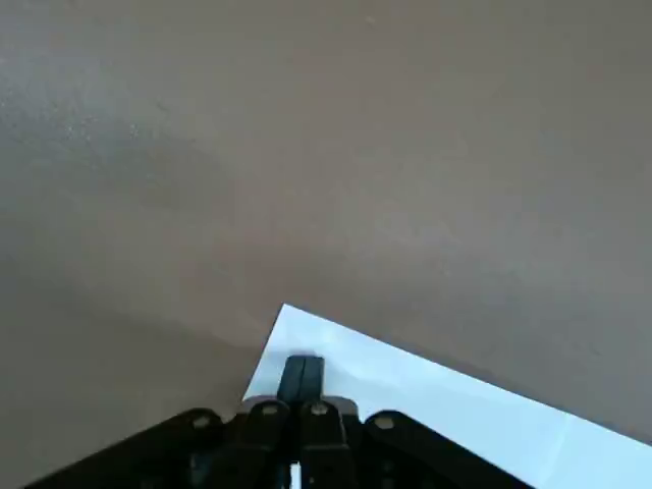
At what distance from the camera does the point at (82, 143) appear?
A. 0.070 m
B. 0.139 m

B

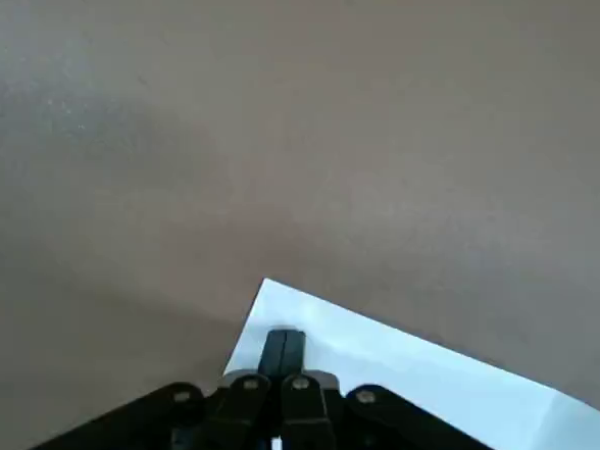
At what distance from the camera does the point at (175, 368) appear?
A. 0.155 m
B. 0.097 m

A

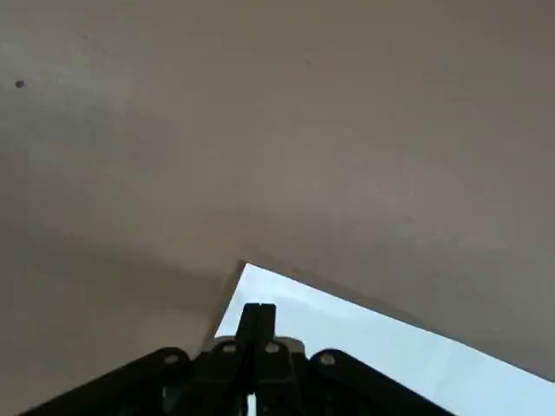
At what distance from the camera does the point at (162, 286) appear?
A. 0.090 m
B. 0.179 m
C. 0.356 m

B

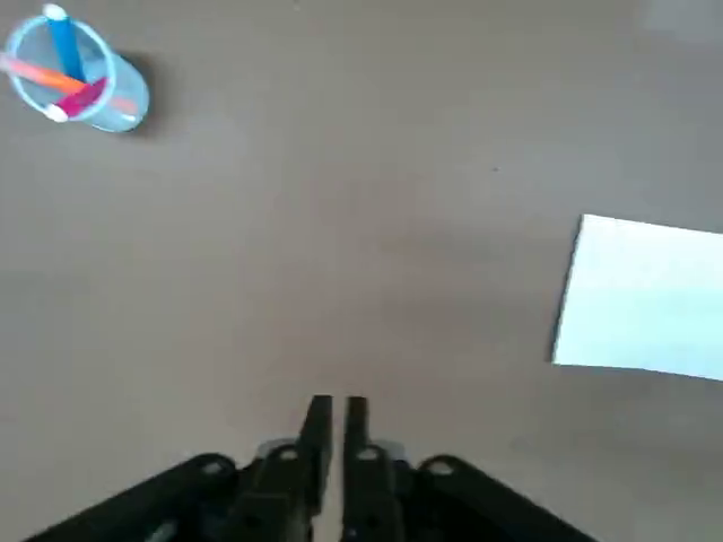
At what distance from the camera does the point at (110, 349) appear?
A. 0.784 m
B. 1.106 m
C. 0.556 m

C

